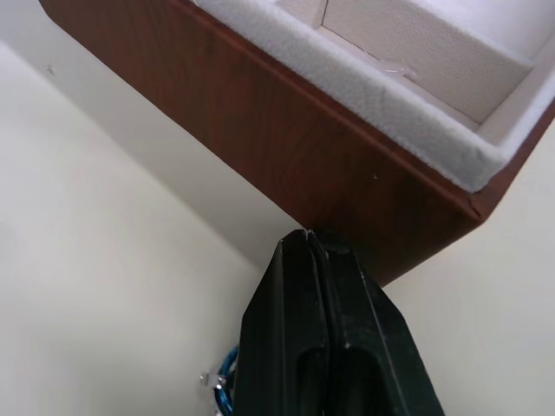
Where along the depth axis is point 188,269, counting from the camera? (in cm) Digits only.
9.9

Looking at this photo, is point 202,177 farther from the camera than point 121,13?
Yes

Camera distance of point 366,217? (in cm) Digits only.
7.5

Camera-to-point 93,26 range? (in cm) Digits only.
11.3

What depth would a depth sensor at the camera report for point 122,232? (in cm) Digits only.
10.2

